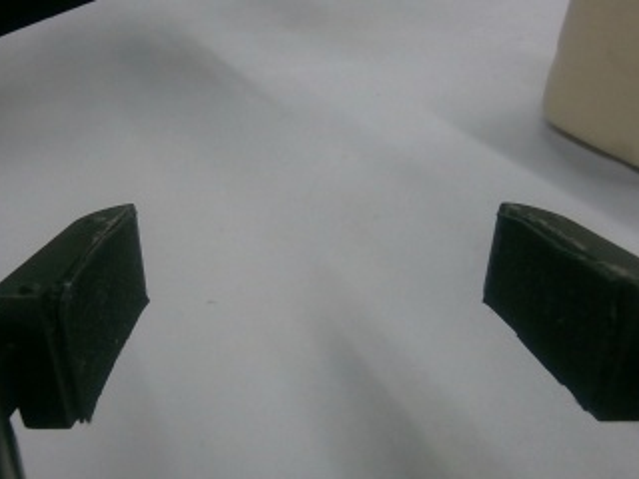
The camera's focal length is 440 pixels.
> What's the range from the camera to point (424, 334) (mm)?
Approximately 174 millimeters.
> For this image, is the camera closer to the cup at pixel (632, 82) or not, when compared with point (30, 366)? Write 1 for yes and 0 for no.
0
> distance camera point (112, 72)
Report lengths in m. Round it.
Approximately 0.36 meters.
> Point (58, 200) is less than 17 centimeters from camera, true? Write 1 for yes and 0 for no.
0
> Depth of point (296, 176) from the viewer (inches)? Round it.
Approximately 10 inches.
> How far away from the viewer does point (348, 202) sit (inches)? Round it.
Approximately 9 inches.
